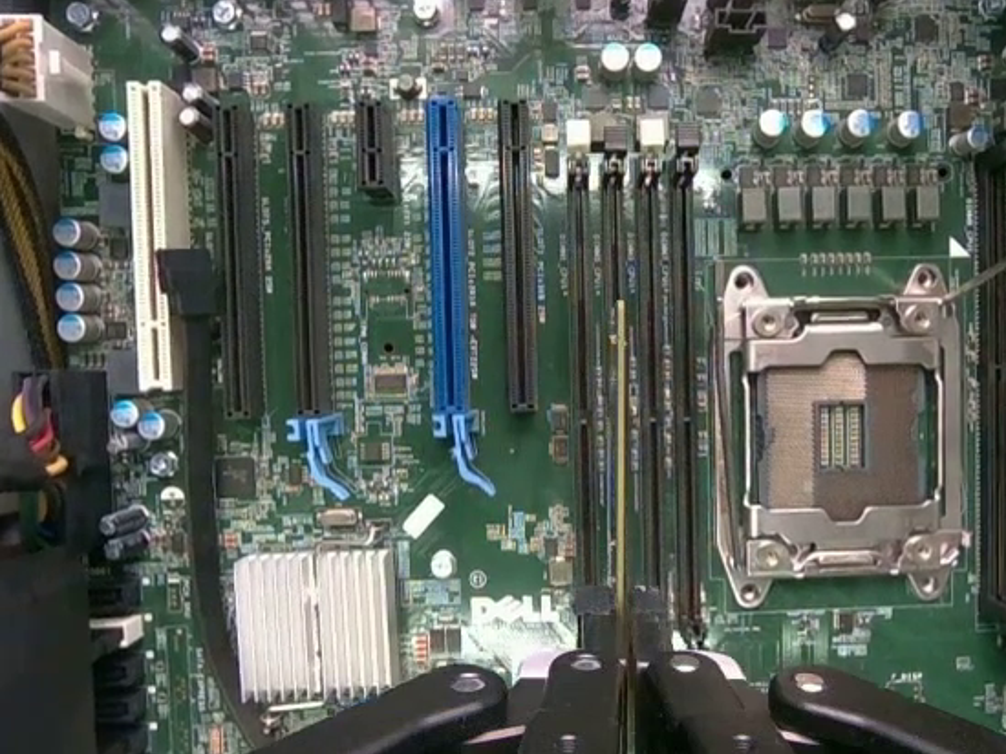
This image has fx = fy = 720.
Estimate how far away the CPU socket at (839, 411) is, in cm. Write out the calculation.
Real span ≈ 8.3 cm
Edges: (837, 299), (843, 575)
Apparent span = √((843 − 837)² + (575 − 299)²) = 276 px
Distance from the camera = focal length × real span / apparent span = 720 × 8.3 / 276 = 21.7 cm
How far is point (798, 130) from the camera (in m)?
0.212
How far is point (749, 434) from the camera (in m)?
0.216
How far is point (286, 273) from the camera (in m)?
0.214
